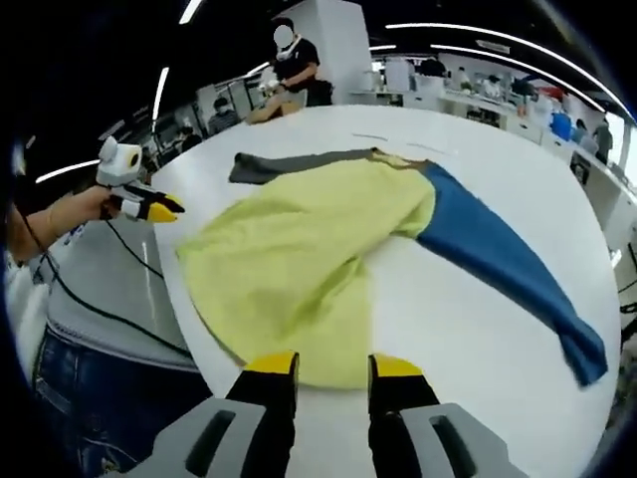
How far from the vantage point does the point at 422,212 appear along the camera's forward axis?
0.804 ft

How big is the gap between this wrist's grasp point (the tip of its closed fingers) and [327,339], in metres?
0.031

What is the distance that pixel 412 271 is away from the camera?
7.44 inches

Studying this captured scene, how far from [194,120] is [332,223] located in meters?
6.296

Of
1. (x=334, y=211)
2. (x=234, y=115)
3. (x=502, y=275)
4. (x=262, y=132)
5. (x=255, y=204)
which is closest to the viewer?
(x=502, y=275)

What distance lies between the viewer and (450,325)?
0.466ft

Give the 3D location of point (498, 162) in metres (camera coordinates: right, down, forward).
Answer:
(0.399, -0.217, 0.342)

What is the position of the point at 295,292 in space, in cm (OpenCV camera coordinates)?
(-3.1, 3.5, 19.2)

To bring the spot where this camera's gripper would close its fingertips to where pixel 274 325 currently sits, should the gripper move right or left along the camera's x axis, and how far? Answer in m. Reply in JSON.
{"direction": "left", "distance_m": 0.059}

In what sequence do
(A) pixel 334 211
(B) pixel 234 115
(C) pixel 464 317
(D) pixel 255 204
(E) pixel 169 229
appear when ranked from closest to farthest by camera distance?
(C) pixel 464 317 → (A) pixel 334 211 → (D) pixel 255 204 → (E) pixel 169 229 → (B) pixel 234 115

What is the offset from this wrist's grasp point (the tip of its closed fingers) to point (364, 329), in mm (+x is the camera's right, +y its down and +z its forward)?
(17, 3, 30)

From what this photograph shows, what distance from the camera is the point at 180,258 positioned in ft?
0.926

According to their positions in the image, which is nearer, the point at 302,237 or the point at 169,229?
the point at 302,237

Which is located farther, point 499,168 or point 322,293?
point 499,168

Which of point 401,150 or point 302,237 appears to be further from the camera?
point 401,150

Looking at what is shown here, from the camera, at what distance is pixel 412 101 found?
175.6 centimetres

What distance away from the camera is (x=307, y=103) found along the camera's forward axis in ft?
4.436

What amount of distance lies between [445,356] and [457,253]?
116mm

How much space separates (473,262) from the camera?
0.184m

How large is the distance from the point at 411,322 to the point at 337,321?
6.0cm

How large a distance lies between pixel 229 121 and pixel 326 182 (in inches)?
116.86

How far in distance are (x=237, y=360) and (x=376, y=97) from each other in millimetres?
3458

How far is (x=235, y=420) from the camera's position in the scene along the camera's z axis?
4.6cm

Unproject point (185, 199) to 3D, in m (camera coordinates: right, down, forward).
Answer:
(-0.385, -0.149, 0.460)

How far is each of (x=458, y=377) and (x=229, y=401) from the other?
0.144 m

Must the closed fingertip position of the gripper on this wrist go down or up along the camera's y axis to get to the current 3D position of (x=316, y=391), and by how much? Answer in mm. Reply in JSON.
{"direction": "down", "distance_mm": 44}

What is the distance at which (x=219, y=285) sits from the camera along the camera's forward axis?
221mm
